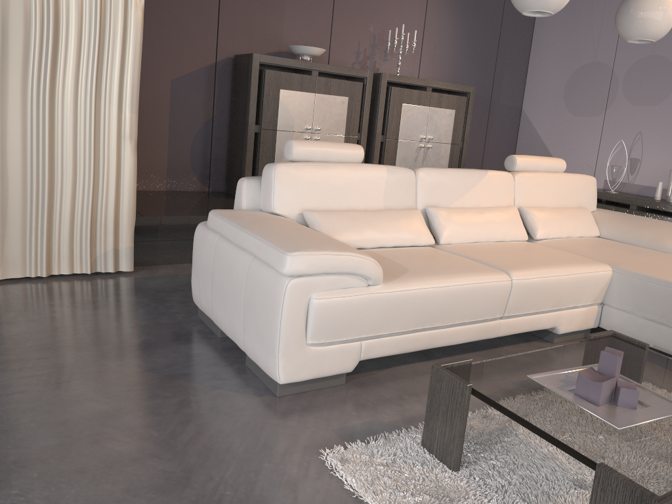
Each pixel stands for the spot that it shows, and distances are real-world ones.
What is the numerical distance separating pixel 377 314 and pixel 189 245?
1829 mm

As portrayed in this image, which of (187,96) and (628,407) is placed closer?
(628,407)

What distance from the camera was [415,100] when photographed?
5034 millimetres

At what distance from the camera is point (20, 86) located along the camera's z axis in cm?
282

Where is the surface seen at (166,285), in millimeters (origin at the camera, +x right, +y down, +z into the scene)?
(-915, 337, 3137)

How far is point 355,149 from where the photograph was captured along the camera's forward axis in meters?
2.86

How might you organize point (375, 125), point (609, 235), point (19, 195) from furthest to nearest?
point (375, 125) → point (609, 235) → point (19, 195)

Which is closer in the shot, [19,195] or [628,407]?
[628,407]

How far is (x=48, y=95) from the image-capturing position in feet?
9.44

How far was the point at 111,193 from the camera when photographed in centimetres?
314

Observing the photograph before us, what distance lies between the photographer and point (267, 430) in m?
1.81

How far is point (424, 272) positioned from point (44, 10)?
2208mm

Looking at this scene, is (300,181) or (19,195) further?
(19,195)

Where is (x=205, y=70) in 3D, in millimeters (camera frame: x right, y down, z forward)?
(-999, -1166, 4437)

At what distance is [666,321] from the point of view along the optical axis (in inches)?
105

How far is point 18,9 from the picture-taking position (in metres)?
2.75

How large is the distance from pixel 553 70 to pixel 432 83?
5.46ft

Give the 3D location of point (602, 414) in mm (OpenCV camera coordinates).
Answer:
(692, 496, 1507)

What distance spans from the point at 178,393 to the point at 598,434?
1.31 m

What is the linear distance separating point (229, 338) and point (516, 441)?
1.24 metres

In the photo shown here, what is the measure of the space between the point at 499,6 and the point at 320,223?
14.2 feet

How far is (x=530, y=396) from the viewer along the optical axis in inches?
63.4

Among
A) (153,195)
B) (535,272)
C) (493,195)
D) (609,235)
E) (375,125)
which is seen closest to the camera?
(535,272)
